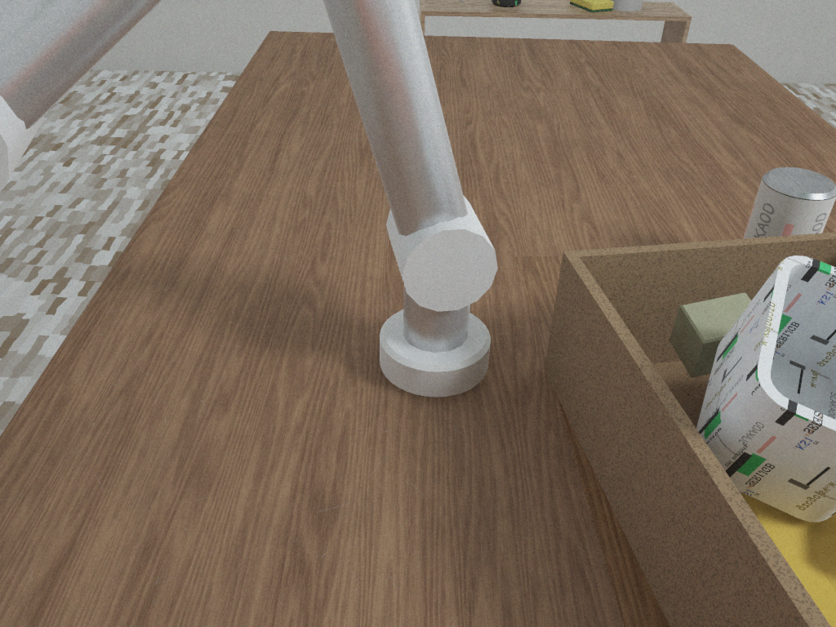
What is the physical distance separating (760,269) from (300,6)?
3.491 meters

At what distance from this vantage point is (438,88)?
1247mm

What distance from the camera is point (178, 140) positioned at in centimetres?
307.8

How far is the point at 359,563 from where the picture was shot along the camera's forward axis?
0.477 m

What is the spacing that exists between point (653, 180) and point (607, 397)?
0.543m

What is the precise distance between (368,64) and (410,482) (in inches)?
11.44

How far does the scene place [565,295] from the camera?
57.6 centimetres

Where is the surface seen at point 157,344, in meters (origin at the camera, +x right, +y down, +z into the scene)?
(-0.234, 0.028, 0.659)

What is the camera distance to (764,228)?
69.8 centimetres

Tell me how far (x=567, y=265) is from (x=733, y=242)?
0.143m

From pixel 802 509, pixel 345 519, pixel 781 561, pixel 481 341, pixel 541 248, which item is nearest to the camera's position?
pixel 781 561

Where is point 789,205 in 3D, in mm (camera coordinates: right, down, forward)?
(341, -99, 673)

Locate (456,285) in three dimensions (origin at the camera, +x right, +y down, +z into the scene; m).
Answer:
(0.029, -0.021, 0.552)

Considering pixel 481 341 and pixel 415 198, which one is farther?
pixel 481 341

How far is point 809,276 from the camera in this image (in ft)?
1.492

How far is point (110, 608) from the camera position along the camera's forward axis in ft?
1.464

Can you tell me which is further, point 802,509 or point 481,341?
point 481,341

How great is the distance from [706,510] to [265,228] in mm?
589

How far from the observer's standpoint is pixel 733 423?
1.354 feet

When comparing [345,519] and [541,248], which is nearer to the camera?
[345,519]

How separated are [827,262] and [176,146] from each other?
9.283ft

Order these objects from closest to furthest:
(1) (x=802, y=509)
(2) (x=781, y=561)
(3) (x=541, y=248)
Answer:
(2) (x=781, y=561), (1) (x=802, y=509), (3) (x=541, y=248)

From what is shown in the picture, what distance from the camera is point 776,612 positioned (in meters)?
0.338
